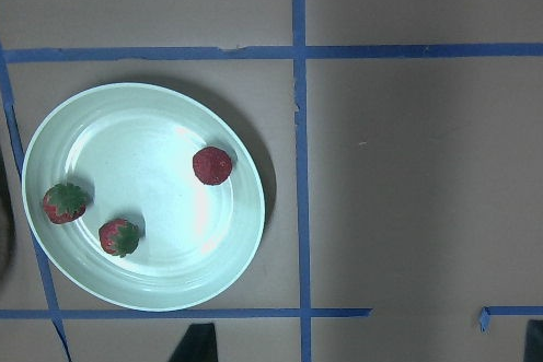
[INFO] side shift to align with the strawberry at (65, 201): 0.232 m to the left
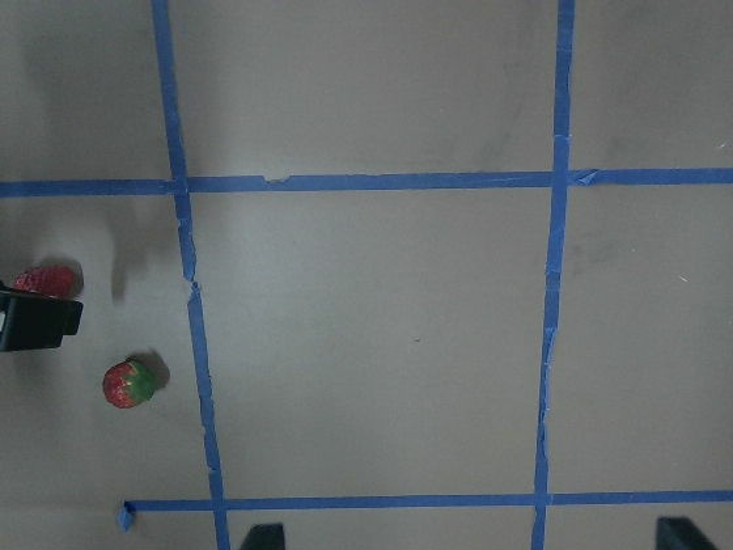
[INFO] side shift to align with the strawberry at (128, 385): 0.207 m to the left
